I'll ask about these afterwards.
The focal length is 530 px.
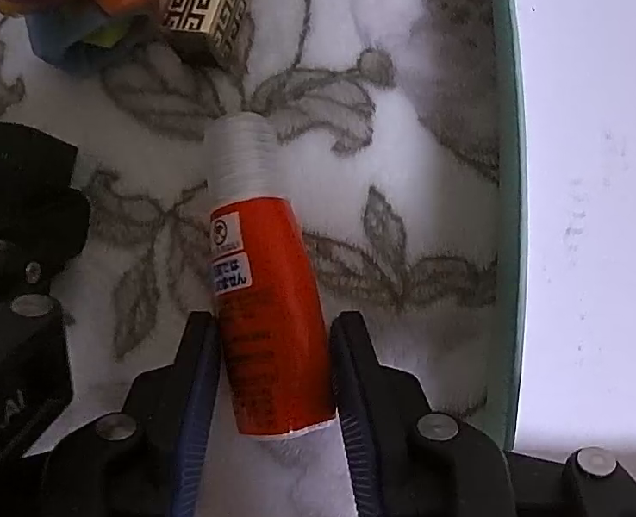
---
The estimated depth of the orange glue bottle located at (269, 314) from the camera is eleven centimetres.
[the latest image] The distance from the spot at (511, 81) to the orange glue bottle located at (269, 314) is seven centimetres.
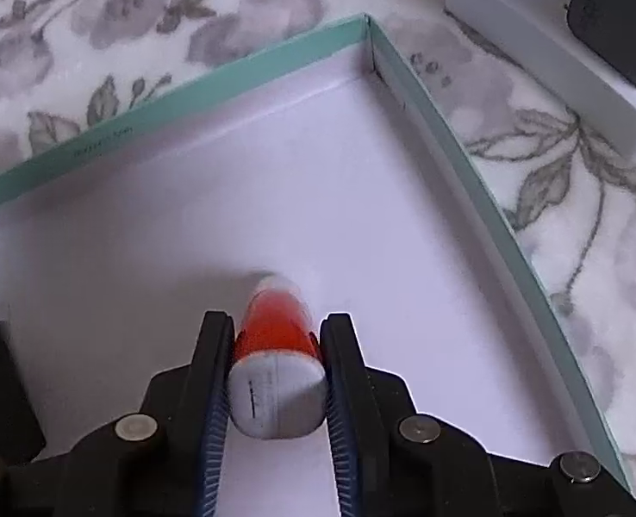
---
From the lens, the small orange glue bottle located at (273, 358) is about ten centimetres away.
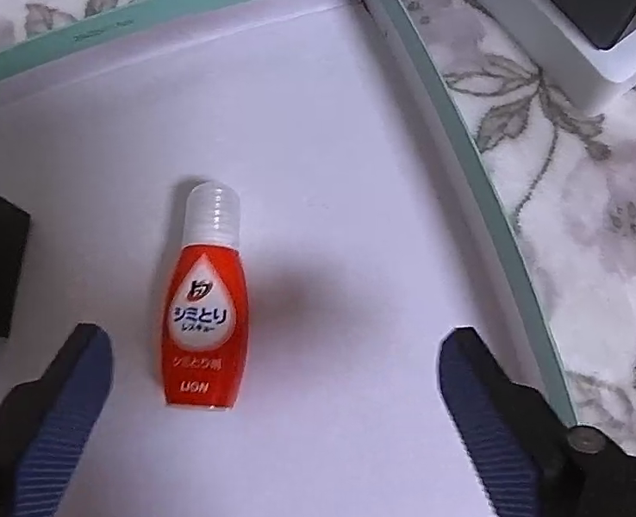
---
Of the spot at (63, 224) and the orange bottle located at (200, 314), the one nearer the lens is the orange bottle located at (200, 314).
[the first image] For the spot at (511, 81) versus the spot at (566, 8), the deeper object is the spot at (566, 8).
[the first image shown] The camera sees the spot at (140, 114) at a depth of fourteen centimetres.
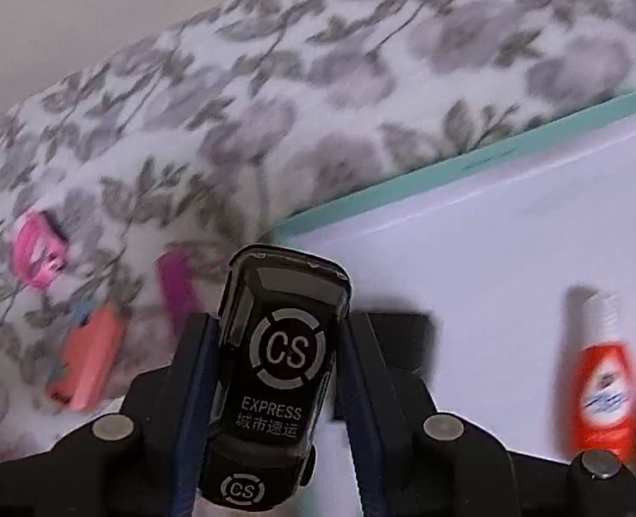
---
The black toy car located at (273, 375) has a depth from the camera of twelve centimetres.
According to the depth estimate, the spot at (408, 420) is nine centimetres from the camera.
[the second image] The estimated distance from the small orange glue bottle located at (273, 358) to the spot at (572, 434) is eleven centimetres.
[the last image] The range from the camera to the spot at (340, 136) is thirty-one centimetres.
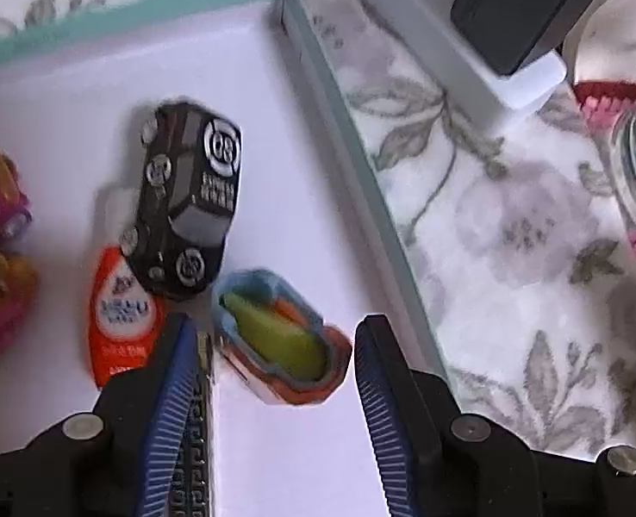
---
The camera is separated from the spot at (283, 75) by twenty-three centimetres.
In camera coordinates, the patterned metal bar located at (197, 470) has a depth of sixteen centimetres.
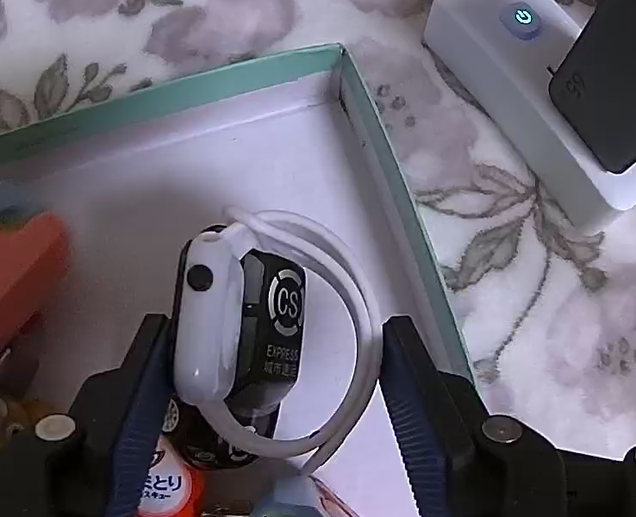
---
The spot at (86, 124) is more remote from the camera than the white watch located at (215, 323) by seven centimetres.
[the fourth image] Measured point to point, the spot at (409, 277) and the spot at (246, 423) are sixteen centimetres apart.
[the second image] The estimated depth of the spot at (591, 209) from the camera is eighteen centimetres.
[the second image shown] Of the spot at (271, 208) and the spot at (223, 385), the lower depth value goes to the spot at (223, 385).
